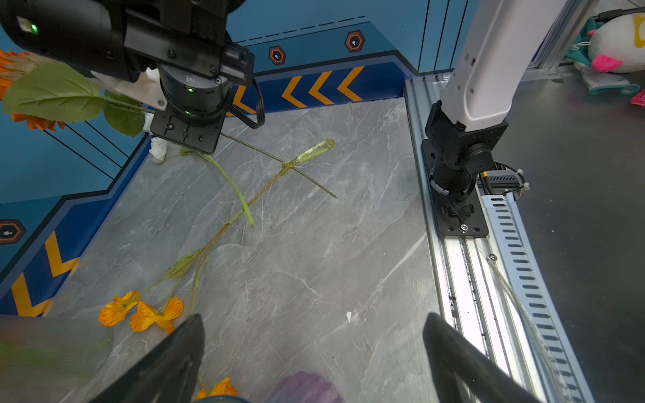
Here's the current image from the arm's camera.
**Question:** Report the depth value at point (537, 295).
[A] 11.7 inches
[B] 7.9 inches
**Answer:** [A] 11.7 inches

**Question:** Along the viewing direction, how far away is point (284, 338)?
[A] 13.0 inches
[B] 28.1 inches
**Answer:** [A] 13.0 inches

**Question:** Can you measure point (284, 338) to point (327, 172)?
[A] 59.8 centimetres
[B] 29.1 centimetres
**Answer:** [B] 29.1 centimetres

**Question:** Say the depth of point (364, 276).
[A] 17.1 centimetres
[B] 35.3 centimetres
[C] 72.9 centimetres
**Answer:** [B] 35.3 centimetres

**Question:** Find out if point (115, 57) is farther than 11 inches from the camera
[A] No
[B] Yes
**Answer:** [A] No

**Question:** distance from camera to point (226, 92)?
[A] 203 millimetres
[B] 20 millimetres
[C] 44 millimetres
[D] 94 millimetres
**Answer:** [A] 203 millimetres

